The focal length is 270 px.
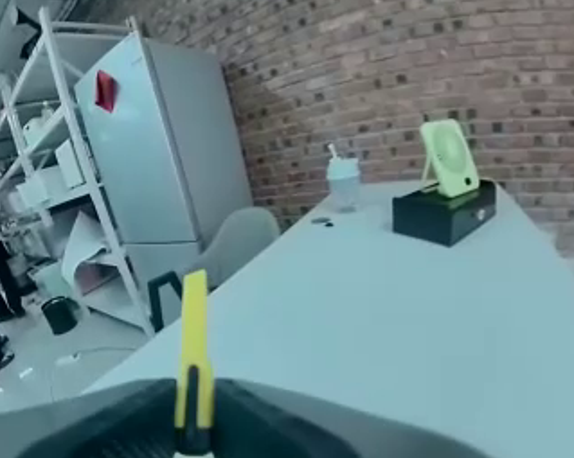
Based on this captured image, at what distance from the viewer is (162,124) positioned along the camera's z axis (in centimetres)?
88.9

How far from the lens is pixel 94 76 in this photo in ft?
2.927

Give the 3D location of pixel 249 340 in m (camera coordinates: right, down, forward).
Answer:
(-0.047, 0.156, 0.363)

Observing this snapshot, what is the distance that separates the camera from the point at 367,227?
0.711 meters

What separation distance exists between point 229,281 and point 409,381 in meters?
0.371

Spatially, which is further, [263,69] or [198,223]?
[263,69]

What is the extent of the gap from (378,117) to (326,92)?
256 mm

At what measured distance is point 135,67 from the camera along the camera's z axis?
82.6cm

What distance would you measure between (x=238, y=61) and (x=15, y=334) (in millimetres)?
2853

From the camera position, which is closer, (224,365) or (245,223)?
(224,365)

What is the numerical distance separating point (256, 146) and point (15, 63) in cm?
270.0

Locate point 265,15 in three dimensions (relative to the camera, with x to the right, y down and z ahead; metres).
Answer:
(-0.041, -1.040, 1.170)

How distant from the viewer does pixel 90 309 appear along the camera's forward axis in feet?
5.980

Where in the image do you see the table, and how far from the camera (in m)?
[432,320], 0.355 m

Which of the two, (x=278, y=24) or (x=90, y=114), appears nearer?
(x=90, y=114)

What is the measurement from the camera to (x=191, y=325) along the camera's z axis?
116 mm

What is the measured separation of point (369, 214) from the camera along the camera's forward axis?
80.6 centimetres

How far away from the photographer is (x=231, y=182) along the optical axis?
1.295 m

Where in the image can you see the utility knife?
(191, 352)
